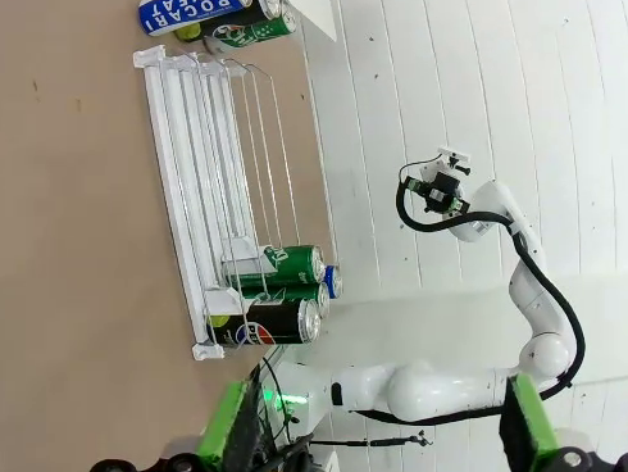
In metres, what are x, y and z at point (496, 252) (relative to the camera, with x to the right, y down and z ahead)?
(0.805, 0.069, 1.944)

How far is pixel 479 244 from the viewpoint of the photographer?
6.434 ft

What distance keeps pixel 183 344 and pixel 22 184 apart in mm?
283

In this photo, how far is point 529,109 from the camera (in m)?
1.776

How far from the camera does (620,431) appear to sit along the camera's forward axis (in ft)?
6.282

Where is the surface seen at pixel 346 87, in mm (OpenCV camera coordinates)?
(145, -655, 1986)

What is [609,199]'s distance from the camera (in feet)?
5.741

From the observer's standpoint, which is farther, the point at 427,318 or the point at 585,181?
the point at 427,318

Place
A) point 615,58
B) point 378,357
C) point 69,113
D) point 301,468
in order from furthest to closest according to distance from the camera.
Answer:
1. point 378,357
2. point 615,58
3. point 301,468
4. point 69,113

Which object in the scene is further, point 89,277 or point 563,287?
point 563,287

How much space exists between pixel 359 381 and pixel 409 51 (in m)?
1.427

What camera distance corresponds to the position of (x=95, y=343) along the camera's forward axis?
1.292ft

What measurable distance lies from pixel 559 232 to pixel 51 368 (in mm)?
1991

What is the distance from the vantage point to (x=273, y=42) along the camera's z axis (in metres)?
0.903

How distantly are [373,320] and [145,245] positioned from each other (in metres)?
1.774

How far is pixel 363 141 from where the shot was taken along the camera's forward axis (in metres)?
2.023

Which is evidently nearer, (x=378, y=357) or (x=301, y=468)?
(x=301, y=468)

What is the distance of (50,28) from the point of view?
351 mm

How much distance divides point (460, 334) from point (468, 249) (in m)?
0.392

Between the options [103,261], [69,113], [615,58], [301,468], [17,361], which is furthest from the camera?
[615,58]

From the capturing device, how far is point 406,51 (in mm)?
1872

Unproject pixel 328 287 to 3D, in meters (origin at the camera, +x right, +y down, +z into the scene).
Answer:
(0.021, 0.075, 0.671)

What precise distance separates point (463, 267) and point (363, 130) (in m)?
0.754
